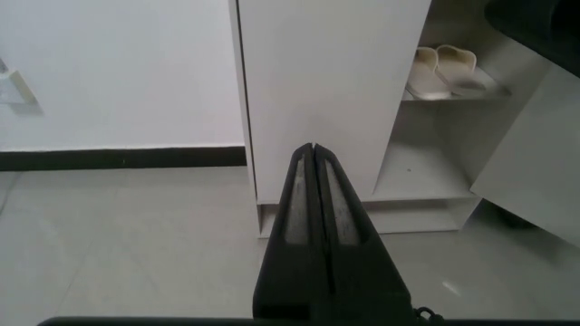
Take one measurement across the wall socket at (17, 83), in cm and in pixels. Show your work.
Real size: about 7.1 cm
Opposite edges: (17, 71), (17, 103)
Size in pixels = 103 - 71 = 32 px
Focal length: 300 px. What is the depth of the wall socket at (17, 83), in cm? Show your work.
Depth = focal length * real size / size in pixels = 300 * 7.1 / 32 = 66.6 cm
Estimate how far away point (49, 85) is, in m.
0.65
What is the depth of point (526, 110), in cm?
45.9
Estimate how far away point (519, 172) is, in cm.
50.9
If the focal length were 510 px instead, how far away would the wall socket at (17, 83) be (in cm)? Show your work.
Depth = focal length * real size / size in pixels = 510 * 7.1 / 32 = 113.2 cm
